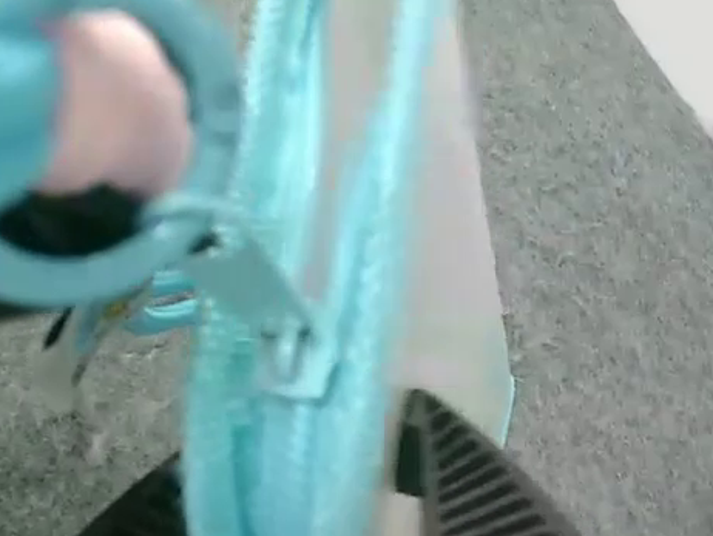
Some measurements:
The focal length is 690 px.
Relative to the camera, the spot at (664, 425) sits at a depth of 31.1 cm.
The distance from the camera to the spot at (554, 280) is 32.5 cm.
The estimated distance from the spot at (3, 476) to the spot at (329, 457) is 15.9 cm.
From the lens, the spot at (329, 457) is about 9.8 cm away.
Depth comparison of the spot at (621, 260) and the spot at (206, 365): the farther is the spot at (621, 260).
